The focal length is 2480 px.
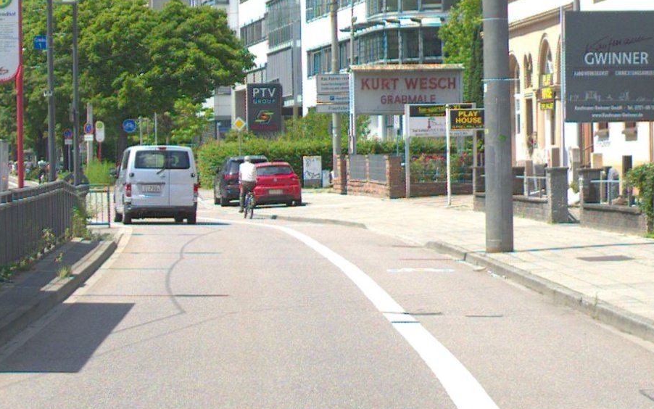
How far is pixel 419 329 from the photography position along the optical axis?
20987 millimetres

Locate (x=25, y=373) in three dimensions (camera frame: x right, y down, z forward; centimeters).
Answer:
(-204, 114, 1683)

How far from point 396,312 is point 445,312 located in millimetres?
478

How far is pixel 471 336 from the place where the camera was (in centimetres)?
2047

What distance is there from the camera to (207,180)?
57.0 metres

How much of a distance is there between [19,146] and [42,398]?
13404 mm

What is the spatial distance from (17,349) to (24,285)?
6.41m

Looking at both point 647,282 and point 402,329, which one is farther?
point 647,282

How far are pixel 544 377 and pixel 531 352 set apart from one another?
2075 millimetres

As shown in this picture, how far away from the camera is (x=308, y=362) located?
700 inches

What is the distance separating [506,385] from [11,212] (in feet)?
33.6

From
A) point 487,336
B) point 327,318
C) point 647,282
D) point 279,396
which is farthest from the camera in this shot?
point 647,282

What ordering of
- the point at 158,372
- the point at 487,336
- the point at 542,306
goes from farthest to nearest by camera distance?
the point at 542,306, the point at 487,336, the point at 158,372

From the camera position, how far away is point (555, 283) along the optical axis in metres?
28.3

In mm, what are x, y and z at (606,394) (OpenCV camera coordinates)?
(1755, 1186, 15589)

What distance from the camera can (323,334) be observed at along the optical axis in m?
20.5

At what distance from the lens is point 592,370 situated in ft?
56.3

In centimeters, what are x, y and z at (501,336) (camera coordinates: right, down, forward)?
(141, 106, 2010)

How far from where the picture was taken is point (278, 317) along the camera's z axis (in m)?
22.5

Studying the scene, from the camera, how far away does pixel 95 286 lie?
2760 centimetres

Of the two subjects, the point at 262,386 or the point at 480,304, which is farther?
the point at 480,304

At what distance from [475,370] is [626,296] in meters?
7.02

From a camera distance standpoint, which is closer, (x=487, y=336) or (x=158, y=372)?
(x=158, y=372)
